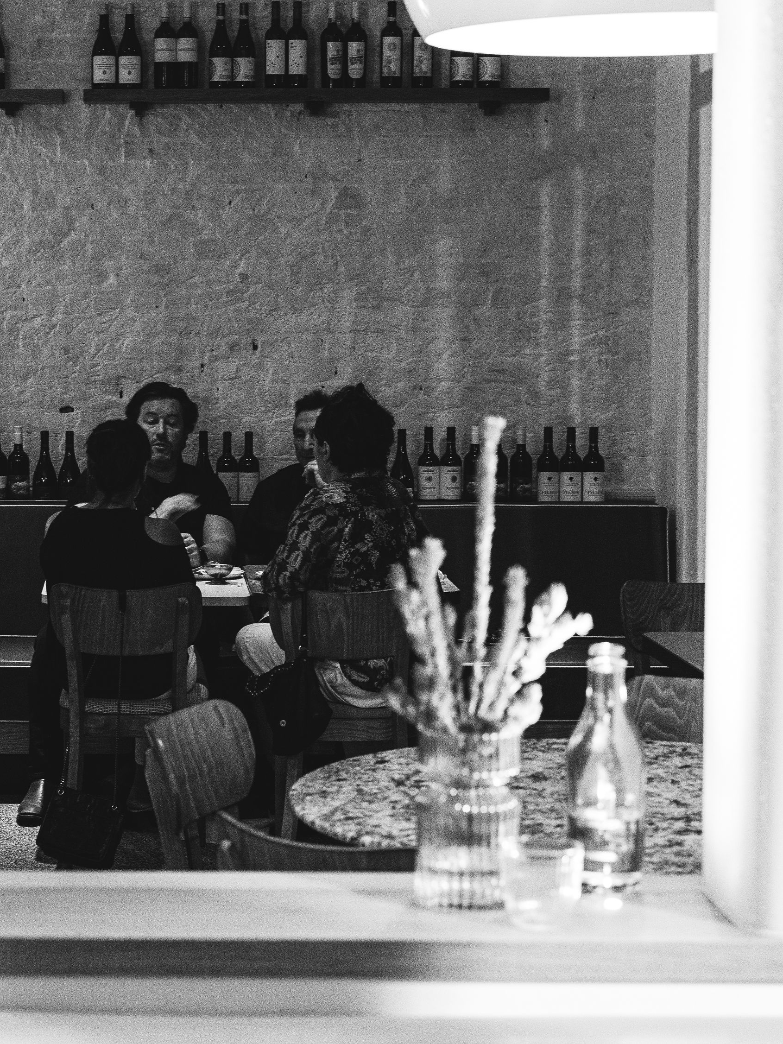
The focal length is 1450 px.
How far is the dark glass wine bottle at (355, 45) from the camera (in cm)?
587.9
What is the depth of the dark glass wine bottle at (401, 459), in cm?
599.2
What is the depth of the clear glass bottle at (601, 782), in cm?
151.0
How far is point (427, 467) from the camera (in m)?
5.898
